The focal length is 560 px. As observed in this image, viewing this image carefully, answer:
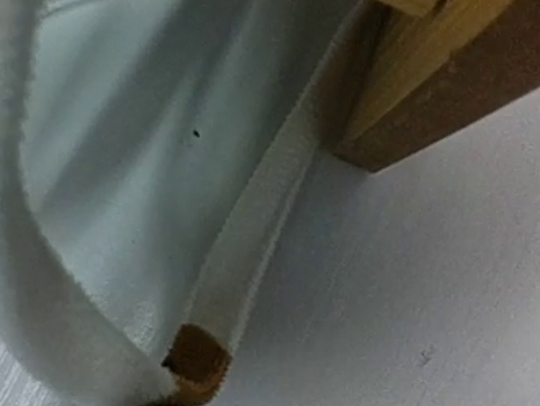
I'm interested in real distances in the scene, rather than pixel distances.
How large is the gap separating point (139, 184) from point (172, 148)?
0.033 feet

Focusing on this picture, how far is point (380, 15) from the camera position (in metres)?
0.114

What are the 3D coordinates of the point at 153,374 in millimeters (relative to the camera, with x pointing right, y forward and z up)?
(-22, 106, -34)

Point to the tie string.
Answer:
(197, 360)

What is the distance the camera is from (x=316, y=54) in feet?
0.381

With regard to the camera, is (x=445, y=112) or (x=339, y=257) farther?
(x=339, y=257)

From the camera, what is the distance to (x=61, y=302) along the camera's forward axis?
106mm

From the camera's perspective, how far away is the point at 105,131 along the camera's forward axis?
0.370 ft

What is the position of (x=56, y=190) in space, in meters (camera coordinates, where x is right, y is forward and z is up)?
(-0.044, 0.111, 0.002)

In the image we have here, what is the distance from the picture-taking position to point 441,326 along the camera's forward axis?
0.381 feet

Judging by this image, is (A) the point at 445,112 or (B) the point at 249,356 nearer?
(A) the point at 445,112

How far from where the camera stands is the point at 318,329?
0.114 metres

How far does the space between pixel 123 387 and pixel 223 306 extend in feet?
0.084

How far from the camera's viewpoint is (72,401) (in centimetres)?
10.7

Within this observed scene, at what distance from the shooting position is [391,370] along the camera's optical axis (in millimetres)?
115

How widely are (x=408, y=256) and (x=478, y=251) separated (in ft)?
0.055
